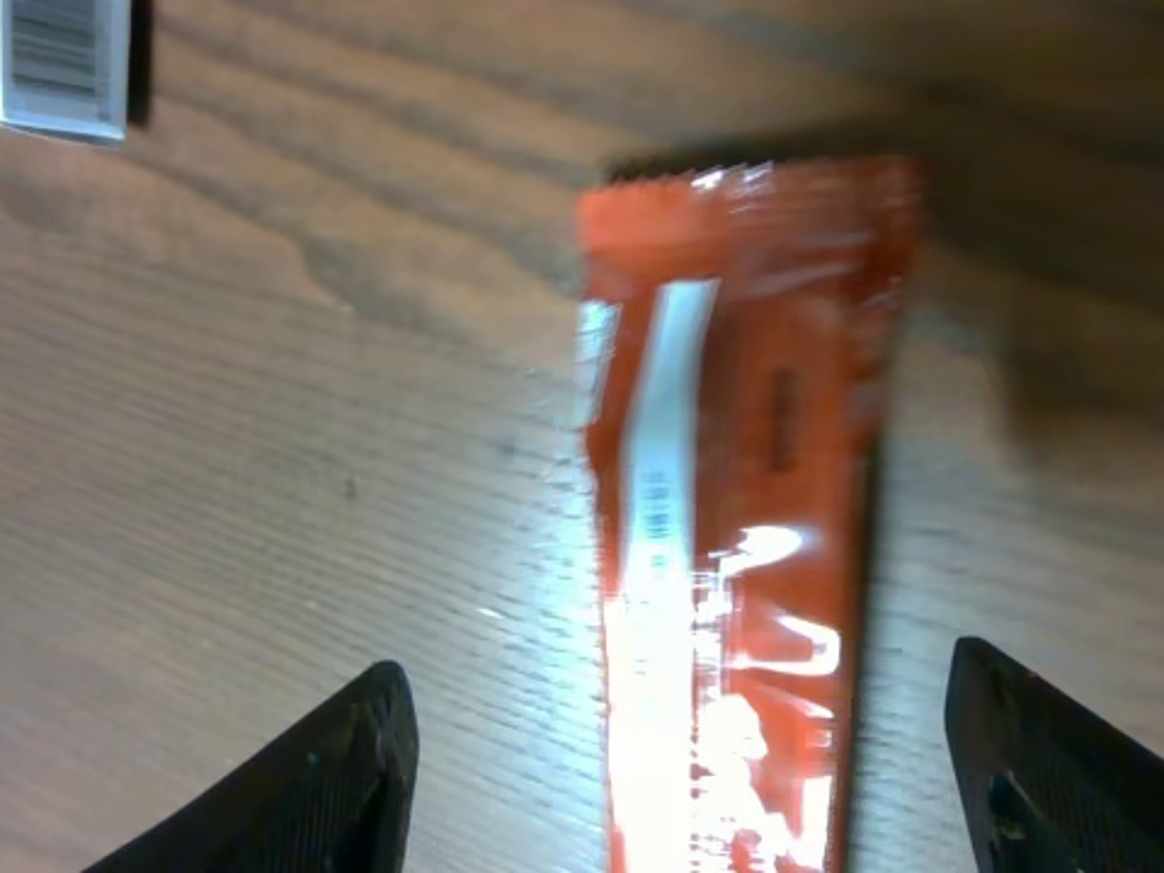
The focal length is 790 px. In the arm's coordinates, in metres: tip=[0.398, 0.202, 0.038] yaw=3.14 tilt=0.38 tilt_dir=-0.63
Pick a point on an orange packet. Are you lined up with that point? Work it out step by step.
Orange packet: at (748, 255)
Where the gripper would land: (717, 625)
Gap right in the image ≈ 0.002 m
Gap up in the image ≈ 0.055 m
Image right, in the arm's axes = (cos(yaw), sin(yaw)) = (cos(3.14), sin(3.14)) = (-1.000, 0.002)
Image up, in the arm's axes = (-sin(yaw), cos(yaw)) = (-0.002, -1.000)
Move = gap right × image right + gap up × image up = 0.002 × (-1.000, 0.002) + 0.055 × (-0.002, -1.000) = (-0.002, -0.055) m
Target = tip + move = (0.398, 0.202) + (-0.002, -0.055) = (0.396, 0.147) m
Distance to move = √((-0.002)² + (-0.055)²) = 0.055 m
Lined up (within 0.02 m)? 0.055 ≥ 0.02, so no
